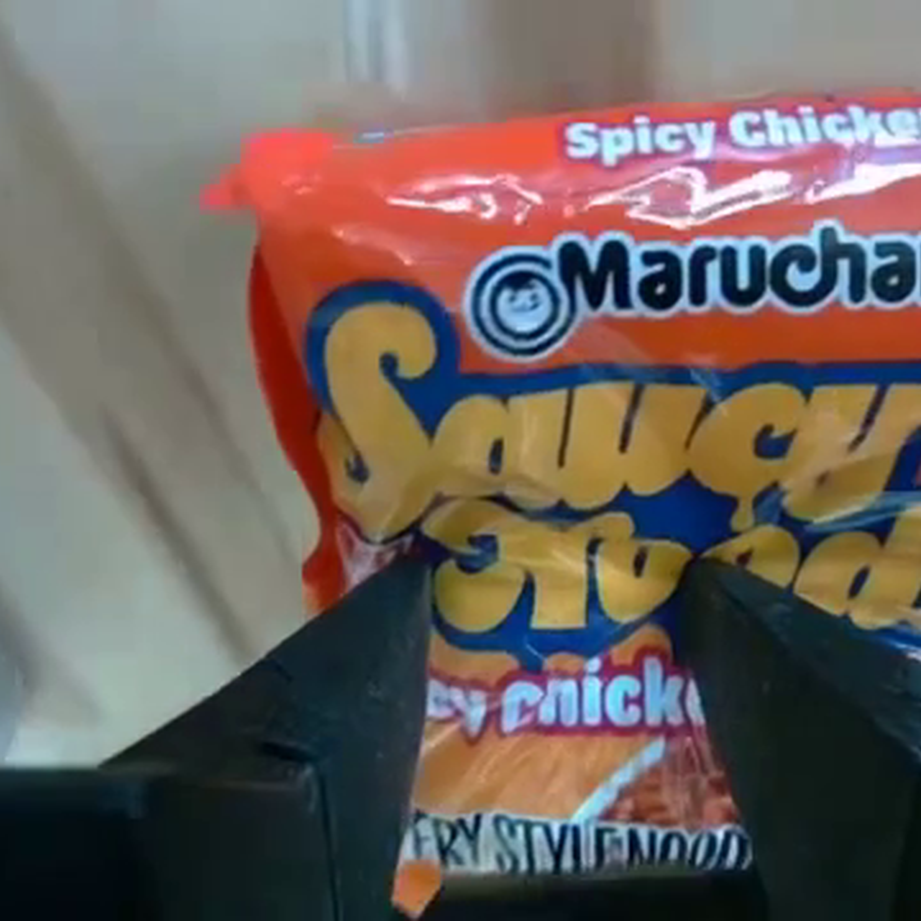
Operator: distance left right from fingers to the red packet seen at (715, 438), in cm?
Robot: 1.4 centimeters to the right.
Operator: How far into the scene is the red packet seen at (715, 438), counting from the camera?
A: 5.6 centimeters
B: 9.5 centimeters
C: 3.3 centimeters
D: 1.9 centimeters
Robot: B
